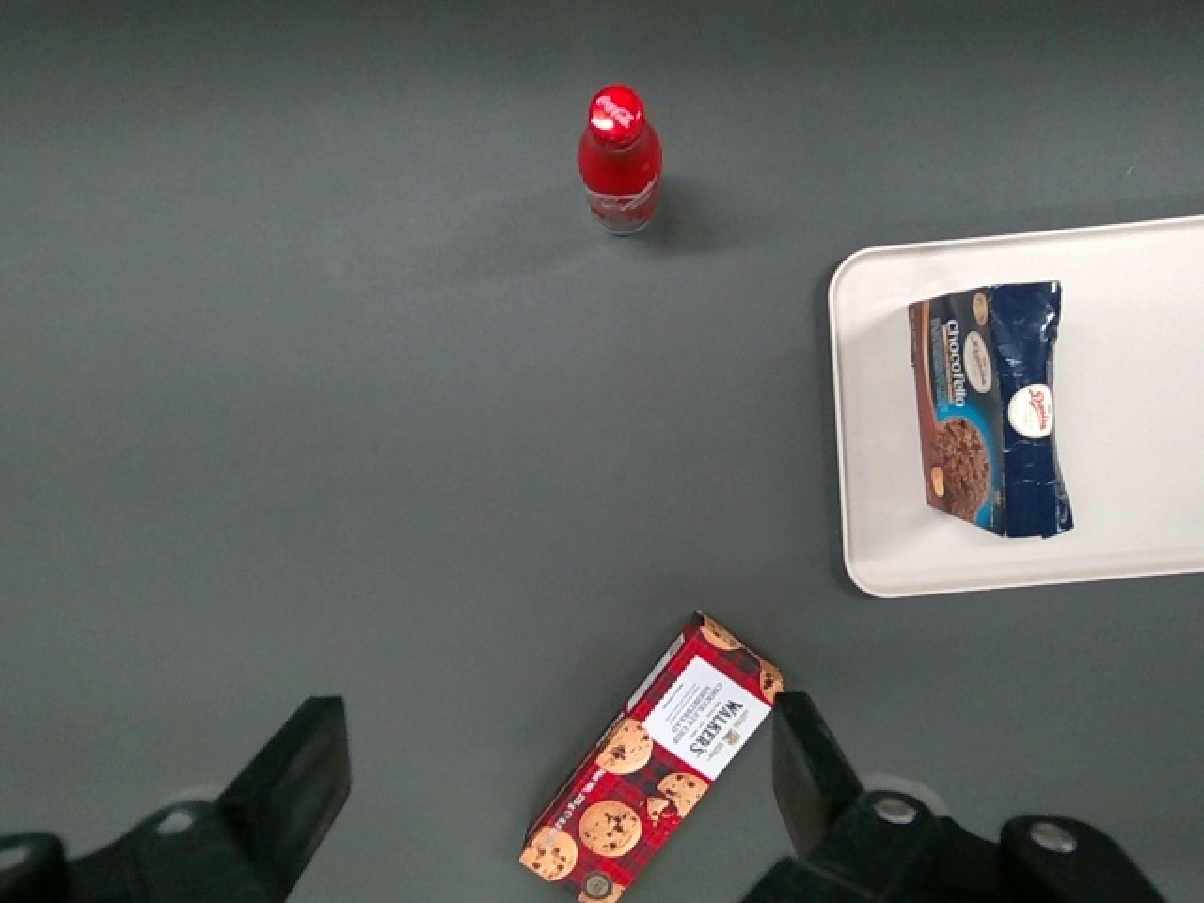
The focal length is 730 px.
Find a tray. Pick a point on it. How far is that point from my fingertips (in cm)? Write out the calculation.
Where the fingertips would meet: pixel (553, 695), depth: about 16.3 cm
Tray: pixel (1131, 343), depth: about 55.2 cm
Ahead = object depth - fingertip depth = 55.2 - 16.3 = 38.9 cm
Right of the fingertips: about 41.2 cm
Down from the fingertips: about -14.2 cm
Distance = sqrt(ahead^2 + right^2 + down^2) = sqrt(38.9^2 + 41.2^2 + (-14.2)^2) = 58.4 cm
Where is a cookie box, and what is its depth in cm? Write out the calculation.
Location: (697, 710)
Edge pixels: (605, 731), (697, 802)
Size in the image = sqrt((697 - 605)^2 + (802 - 731)^2) = 116 px
Physical size: about 8.6 cm
Depth = focal length * physical size / size in the image = 730 * 8.6 / 116 = 54.1 cm
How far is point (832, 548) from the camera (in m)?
0.58
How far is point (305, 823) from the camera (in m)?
0.13
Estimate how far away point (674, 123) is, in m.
0.55
